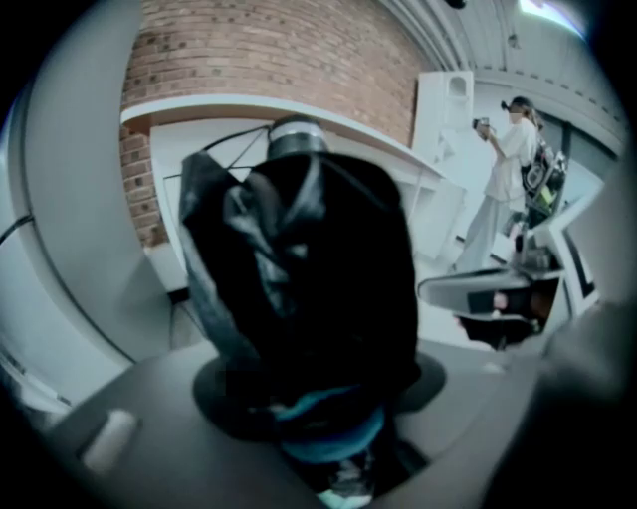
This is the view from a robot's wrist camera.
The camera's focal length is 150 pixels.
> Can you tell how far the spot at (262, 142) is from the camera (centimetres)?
19.8 cm
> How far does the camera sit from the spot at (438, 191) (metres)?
0.704 m
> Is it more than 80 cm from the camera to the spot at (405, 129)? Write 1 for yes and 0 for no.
1
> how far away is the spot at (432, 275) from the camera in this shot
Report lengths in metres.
0.992 m
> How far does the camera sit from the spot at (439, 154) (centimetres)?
106.6 cm
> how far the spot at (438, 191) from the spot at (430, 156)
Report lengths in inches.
29.6 in
